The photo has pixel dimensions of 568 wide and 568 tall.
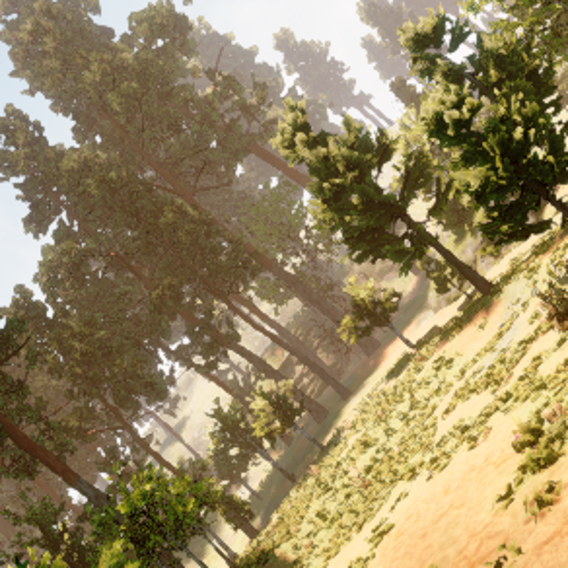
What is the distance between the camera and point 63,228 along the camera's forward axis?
48.0m

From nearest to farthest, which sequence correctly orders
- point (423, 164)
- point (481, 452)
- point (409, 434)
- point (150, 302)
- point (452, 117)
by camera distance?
1. point (481, 452)
2. point (452, 117)
3. point (409, 434)
4. point (423, 164)
5. point (150, 302)

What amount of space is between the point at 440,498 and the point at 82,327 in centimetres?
3391

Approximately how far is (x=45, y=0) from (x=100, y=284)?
88.5ft

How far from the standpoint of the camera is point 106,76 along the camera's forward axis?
173 feet

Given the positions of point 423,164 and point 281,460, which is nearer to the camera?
point 423,164

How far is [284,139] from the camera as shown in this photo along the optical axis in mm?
26484

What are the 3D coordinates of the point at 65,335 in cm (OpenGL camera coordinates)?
(-1532, -364, -4165)

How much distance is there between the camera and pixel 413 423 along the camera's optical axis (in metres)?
22.1

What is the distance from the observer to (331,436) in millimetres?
38083

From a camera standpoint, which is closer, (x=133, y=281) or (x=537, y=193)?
(x=537, y=193)

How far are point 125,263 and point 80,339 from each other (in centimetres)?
701

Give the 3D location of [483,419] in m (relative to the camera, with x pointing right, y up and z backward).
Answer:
(4.59, -3.23, -15.13)

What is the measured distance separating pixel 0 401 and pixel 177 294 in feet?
54.5

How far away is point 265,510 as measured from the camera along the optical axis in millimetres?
44028

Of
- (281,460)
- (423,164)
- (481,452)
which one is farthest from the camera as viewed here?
(281,460)

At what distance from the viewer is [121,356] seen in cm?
4387

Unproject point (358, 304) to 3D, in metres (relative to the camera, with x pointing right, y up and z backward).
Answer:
(3.98, -1.23, -35.45)

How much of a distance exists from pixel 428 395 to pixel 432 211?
7.23 m

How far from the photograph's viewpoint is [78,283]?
46594mm

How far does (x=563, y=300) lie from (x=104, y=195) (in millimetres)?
36875

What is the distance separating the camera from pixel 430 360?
2441 cm

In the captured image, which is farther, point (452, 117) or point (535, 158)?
point (535, 158)
